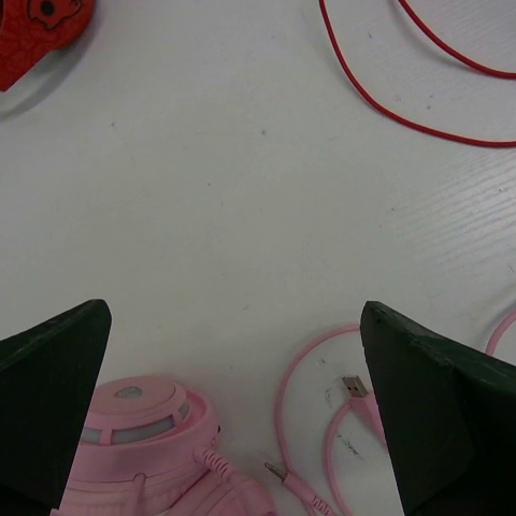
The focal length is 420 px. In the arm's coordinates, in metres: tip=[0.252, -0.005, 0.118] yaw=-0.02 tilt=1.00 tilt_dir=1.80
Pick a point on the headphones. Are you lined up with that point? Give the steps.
Headphones: at (27, 29)
Where the gripper would land if lowered vertically: (310, 303)
Gap right in the picture ≈ -0.180 m
Gap up in the picture ≈ 0.187 m
Picture right, in the arm's axes = (cos(yaw), sin(yaw)) = (cos(-0.02), sin(-0.02)) = (1.000, -0.020)
Picture up, in the arm's axes = (-sin(yaw), cos(yaw)) = (0.020, 1.000)
Move = gap right × picture right + gap up × picture up = -0.180 × (1.000, -0.020) + 0.187 × (0.020, 1.000) = (-0.176, 0.191) m
Target = tip + move = (0.252, -0.005) + (-0.176, 0.191) = (0.076, 0.186) m
Distance to move = √((-0.176)² + 0.191²) = 0.260 m
Lined up (within 0.02 m)? 0.260 ≥ 0.02, so no
